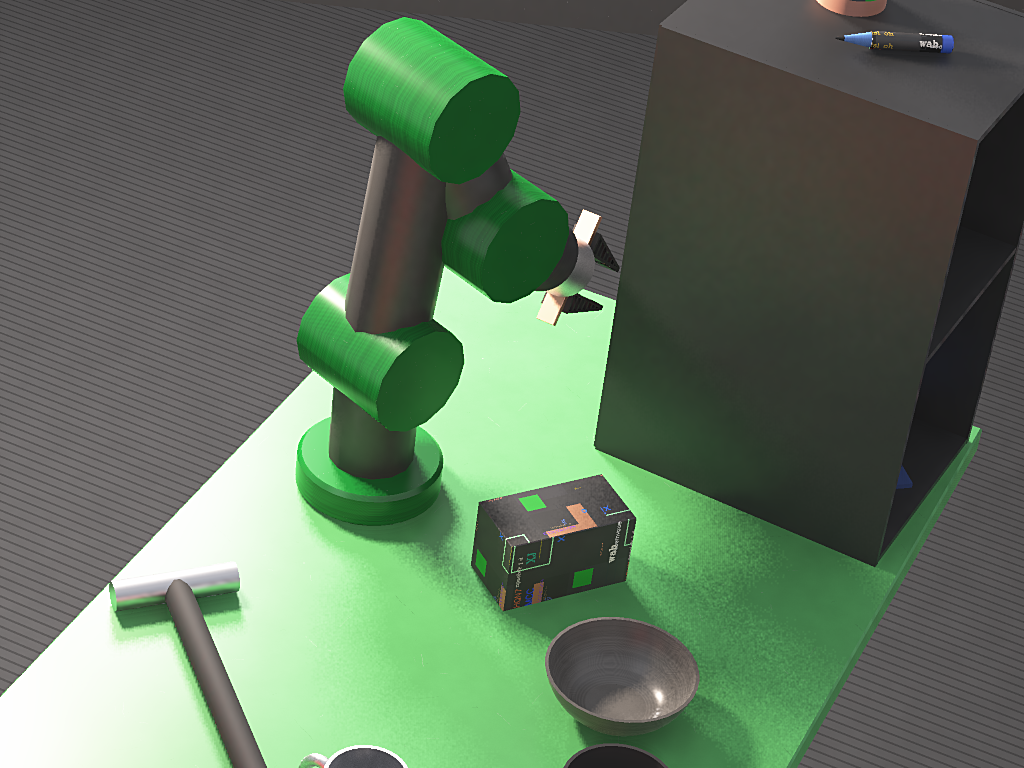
From the viewpoint of this photo, the spot at pixel 564,665 is 2.3 meters away.
From the viewpoint of this photo, the bowl @ 621,675 is 2.4 meters away.
From the viewpoint of this photo, the spot at pixel 383,493 is 2.5 meters away.
From the viewpoint of this photo, the box @ 552,542 is 2.4 meters away.
From the viewpoint of this photo, the marker @ 902,41 is 2.4 meters away.
From the viewpoint of this photo, the hammer @ 198,643 is 2.3 meters away.
The z-distance from the camera to the spot at pixel 280,394 is 4.1 meters.
The distance from the camera to the spot at pixel 389,532 comes out to 2.5 meters.
